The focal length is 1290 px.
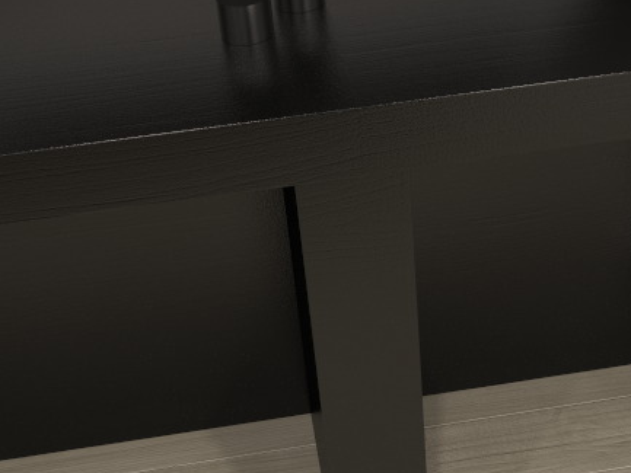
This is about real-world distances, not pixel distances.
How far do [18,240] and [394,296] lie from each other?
0.70 meters

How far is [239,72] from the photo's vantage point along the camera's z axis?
144 centimetres

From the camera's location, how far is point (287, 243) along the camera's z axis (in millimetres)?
2010

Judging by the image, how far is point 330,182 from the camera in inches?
55.0

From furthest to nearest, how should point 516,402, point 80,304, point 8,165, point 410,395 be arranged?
point 516,402, point 80,304, point 410,395, point 8,165

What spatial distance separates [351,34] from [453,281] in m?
0.70

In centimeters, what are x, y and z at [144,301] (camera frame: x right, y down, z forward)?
(-27, 10, 204)

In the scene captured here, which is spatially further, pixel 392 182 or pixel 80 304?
pixel 80 304

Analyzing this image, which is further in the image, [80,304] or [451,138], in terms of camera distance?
[80,304]

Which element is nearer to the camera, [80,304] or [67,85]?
[67,85]

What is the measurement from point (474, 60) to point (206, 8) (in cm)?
36

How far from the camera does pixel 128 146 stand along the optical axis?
134cm

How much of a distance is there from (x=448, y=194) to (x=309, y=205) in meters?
0.62

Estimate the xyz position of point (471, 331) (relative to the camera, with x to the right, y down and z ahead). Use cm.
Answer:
(26, 16, 215)

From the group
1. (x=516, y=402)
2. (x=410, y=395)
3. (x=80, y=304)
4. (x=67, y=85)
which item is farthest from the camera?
(x=516, y=402)

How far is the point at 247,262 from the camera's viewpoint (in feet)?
6.63

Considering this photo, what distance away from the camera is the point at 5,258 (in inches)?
77.4

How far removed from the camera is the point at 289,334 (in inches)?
83.1

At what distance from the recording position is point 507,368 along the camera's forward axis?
221 cm

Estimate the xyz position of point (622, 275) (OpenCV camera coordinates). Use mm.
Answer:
(511, 65, 2124)

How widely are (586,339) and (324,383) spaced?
782mm

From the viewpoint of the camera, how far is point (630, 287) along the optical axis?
214 centimetres

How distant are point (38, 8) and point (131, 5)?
12 cm
